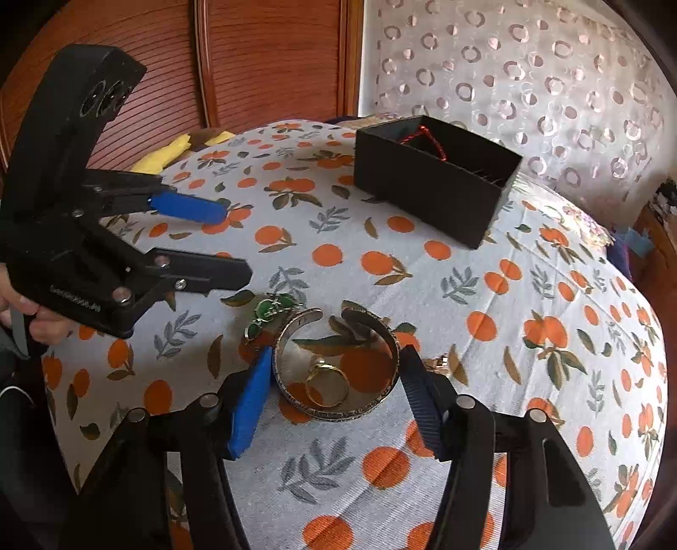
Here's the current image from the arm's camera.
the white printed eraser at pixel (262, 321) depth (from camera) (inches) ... can't see any white printed eraser
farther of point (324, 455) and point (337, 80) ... point (337, 80)
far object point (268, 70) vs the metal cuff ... point (268, 70)
